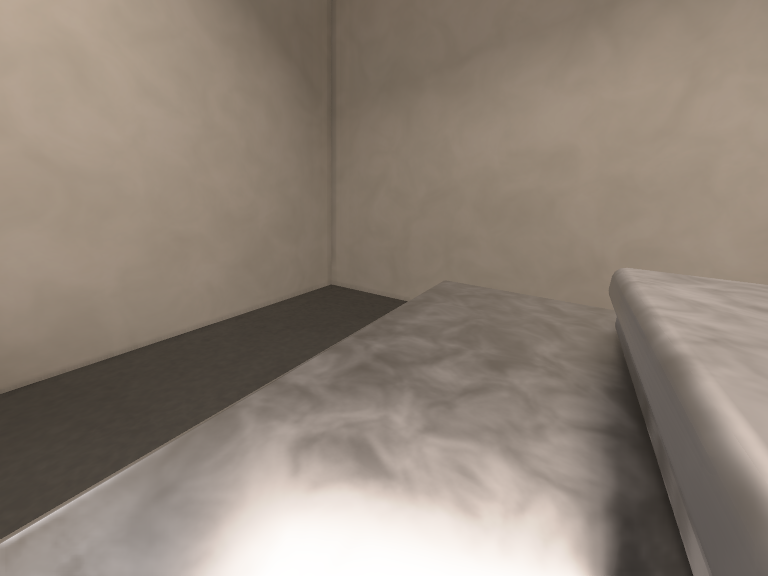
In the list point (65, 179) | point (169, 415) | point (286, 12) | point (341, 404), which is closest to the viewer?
point (341, 404)

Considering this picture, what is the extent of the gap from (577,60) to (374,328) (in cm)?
268.0

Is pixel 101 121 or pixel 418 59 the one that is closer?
pixel 101 121

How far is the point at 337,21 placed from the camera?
2955 mm

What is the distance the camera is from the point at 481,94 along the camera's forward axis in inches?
98.03

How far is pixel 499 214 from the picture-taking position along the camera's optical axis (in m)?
2.62

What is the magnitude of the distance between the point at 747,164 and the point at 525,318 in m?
2.46

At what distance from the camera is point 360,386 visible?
31.6 centimetres

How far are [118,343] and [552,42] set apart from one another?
11.399ft

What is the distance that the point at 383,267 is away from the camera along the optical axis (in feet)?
10.82

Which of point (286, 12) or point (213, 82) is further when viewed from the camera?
point (286, 12)

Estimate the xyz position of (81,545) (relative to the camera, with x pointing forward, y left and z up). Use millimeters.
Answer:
(167, 159, -135)

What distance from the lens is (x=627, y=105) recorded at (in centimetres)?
207.8

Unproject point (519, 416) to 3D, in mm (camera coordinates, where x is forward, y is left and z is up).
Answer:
(283, -120, -114)

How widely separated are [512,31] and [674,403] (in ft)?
9.73

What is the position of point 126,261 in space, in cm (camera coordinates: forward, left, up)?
(193.1, 156.0, 16.1)

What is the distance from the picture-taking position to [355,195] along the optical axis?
327.5 cm

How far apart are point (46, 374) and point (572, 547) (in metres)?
2.47

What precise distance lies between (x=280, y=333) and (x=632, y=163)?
8.901 feet

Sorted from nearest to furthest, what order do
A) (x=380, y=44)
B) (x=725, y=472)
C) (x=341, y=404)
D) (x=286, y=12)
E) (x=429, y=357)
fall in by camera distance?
(x=725, y=472), (x=341, y=404), (x=429, y=357), (x=286, y=12), (x=380, y=44)

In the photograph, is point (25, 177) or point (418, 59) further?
point (418, 59)

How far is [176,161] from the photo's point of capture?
2.07 metres

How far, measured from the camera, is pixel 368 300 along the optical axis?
10.534ft
